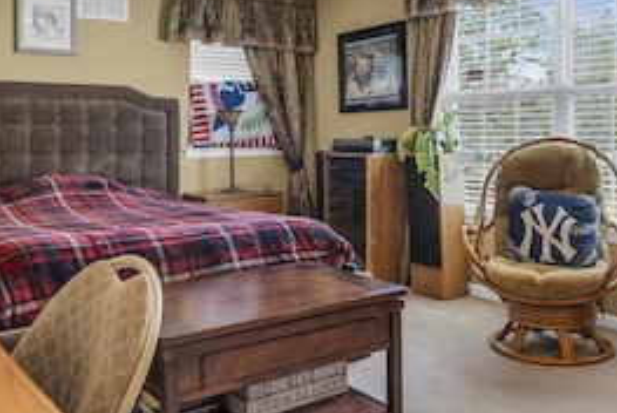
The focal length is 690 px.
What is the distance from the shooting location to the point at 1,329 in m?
2.83

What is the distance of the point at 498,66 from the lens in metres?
4.55

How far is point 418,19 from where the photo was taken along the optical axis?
4933 millimetres

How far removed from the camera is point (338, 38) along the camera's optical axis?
19.0 feet

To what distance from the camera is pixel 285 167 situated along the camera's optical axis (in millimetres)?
6170

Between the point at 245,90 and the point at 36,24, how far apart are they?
5.55 feet

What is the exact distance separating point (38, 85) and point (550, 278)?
365cm

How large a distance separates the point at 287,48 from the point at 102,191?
207 cm

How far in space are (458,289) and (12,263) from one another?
2.92 m

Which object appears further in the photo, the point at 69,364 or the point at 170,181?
the point at 170,181

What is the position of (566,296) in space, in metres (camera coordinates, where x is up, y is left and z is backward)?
(-0.42, -1.24, -3.30)

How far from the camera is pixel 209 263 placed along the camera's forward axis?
3252 millimetres

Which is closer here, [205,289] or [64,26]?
[205,289]

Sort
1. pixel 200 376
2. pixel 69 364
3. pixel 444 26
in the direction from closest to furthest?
pixel 69 364
pixel 200 376
pixel 444 26

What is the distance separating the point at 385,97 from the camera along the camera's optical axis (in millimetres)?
5343

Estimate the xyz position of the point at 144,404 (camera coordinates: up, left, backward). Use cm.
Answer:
(-69, 58, -263)

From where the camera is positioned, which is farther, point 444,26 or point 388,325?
point 444,26

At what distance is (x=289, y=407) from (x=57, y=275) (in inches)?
42.8

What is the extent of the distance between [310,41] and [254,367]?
4134 mm

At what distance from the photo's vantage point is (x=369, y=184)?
4.89 meters

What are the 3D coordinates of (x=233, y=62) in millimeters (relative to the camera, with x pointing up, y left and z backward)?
(1239, 625, -5797)

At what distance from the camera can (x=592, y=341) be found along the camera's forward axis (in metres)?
3.72

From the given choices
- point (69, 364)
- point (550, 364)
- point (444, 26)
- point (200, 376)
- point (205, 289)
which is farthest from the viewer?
point (444, 26)
